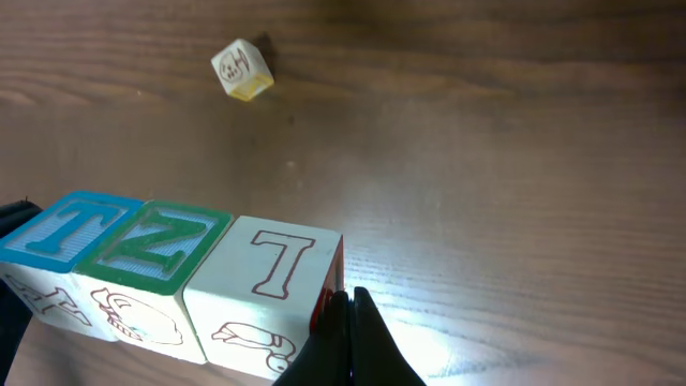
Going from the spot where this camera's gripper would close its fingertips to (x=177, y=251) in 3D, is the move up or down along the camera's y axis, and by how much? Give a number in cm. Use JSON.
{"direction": "up", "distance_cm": 2.0}

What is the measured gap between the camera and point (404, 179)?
0.26 metres

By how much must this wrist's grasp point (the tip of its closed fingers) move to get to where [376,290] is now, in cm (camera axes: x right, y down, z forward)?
(2.8, 4.0, 17.1)

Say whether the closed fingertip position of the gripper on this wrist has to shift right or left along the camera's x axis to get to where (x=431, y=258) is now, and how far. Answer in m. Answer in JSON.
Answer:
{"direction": "right", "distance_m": 0.067}

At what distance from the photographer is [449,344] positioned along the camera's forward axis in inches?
9.94

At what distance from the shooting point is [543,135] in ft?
0.75

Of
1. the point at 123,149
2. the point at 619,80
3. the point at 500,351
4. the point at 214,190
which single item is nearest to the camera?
the point at 619,80

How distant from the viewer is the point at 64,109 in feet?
1.13

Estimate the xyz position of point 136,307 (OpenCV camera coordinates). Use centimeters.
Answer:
(-4.8, 2.7, 8.2)

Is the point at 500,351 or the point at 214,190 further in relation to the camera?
the point at 214,190

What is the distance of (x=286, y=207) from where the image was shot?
282mm

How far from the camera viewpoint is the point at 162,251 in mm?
85

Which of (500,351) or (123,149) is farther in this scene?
(123,149)

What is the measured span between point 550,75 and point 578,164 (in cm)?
6.1

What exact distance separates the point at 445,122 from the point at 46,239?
0.737 feet

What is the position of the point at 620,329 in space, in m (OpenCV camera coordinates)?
(0.180, 0.089, 0.222)

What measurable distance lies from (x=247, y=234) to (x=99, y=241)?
39 millimetres

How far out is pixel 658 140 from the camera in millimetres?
211

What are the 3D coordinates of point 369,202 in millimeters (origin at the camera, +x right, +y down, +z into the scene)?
(22, 8, 263)

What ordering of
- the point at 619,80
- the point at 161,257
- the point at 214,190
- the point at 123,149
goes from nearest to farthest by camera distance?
the point at 161,257 < the point at 619,80 < the point at 214,190 < the point at 123,149

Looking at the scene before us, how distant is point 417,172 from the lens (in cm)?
25.2

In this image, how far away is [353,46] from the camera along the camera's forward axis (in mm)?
260

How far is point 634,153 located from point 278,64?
253 mm

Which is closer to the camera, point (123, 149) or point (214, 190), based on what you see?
point (214, 190)

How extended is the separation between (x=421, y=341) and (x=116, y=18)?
38.8cm

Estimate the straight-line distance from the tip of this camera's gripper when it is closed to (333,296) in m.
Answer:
0.01
